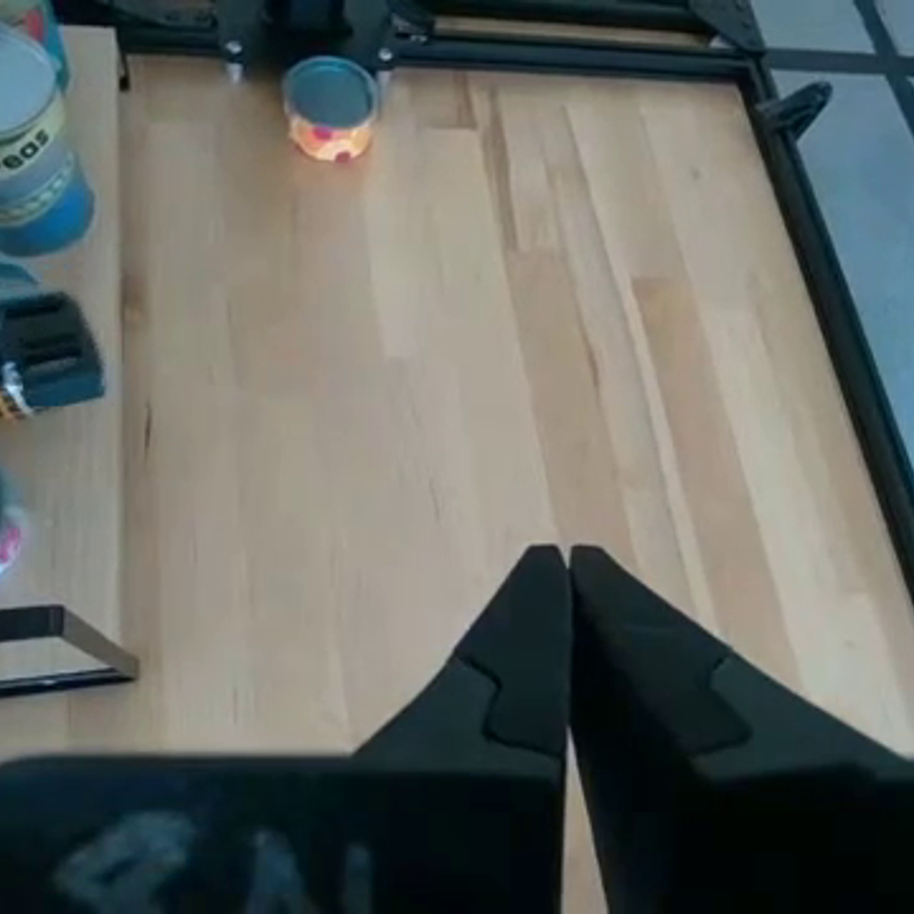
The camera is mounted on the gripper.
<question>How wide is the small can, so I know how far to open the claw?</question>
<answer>6.4 cm.</answer>
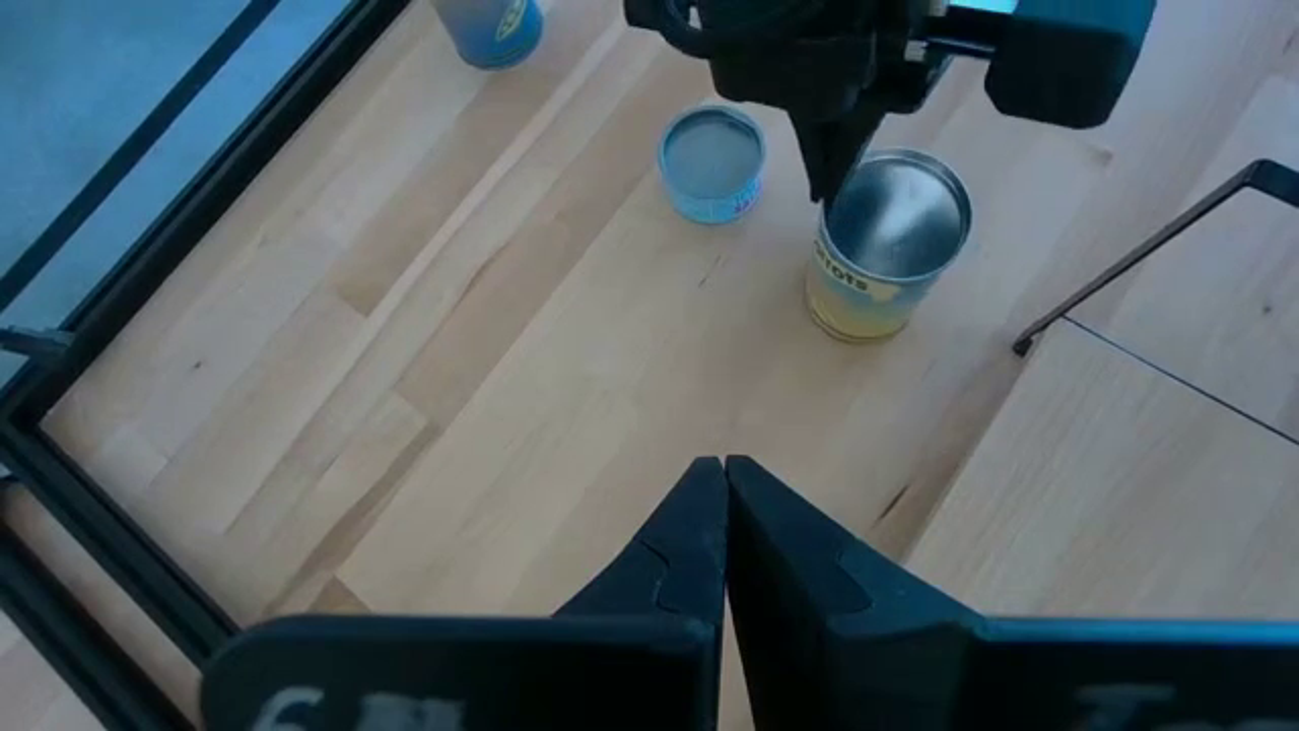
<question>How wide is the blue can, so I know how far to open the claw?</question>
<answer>6.4 cm.</answer>
